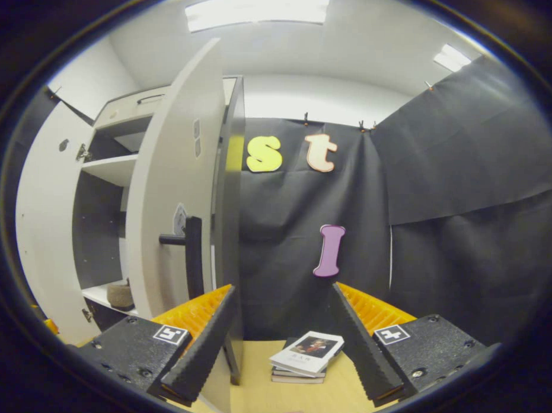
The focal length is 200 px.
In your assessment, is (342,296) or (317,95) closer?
(342,296)

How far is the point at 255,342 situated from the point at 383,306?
956 mm

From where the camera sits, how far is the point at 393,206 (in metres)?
0.84

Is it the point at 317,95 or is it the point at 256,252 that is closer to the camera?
the point at 256,252

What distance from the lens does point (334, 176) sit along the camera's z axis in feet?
3.13

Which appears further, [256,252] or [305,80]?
[305,80]

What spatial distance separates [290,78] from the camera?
1.31 meters

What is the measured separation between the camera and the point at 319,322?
78.0 centimetres

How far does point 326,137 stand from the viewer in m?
1.02

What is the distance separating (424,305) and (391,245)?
417 millimetres

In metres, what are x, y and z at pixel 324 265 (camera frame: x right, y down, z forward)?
(0.232, 0.323, 0.843)

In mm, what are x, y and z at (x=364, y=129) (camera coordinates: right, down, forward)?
(578, -585, 1049)

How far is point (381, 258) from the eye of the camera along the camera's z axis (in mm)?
831

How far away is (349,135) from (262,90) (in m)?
0.79

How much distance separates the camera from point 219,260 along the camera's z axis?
0.34 meters

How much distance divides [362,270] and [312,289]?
0.28 metres

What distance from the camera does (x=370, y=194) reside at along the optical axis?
2.984 feet
